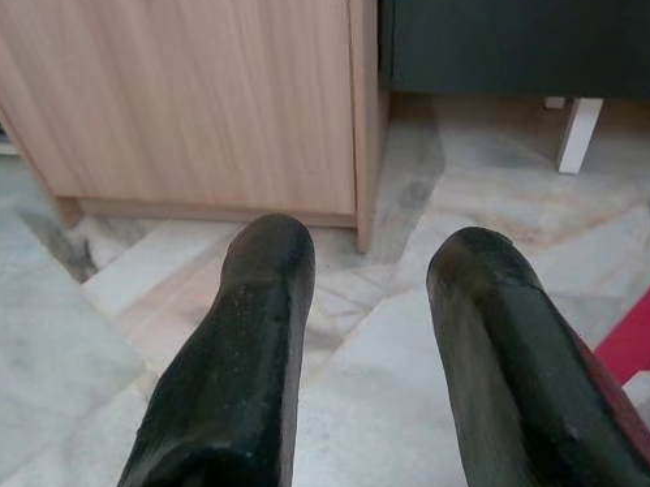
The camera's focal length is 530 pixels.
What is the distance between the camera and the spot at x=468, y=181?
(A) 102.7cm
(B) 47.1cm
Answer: A
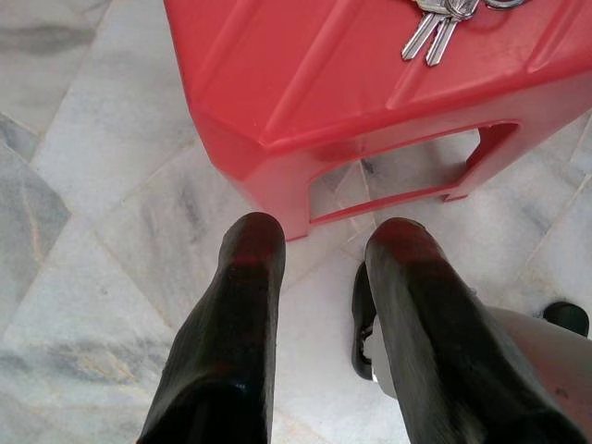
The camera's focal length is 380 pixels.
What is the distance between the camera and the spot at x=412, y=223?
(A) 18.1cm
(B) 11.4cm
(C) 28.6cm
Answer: B
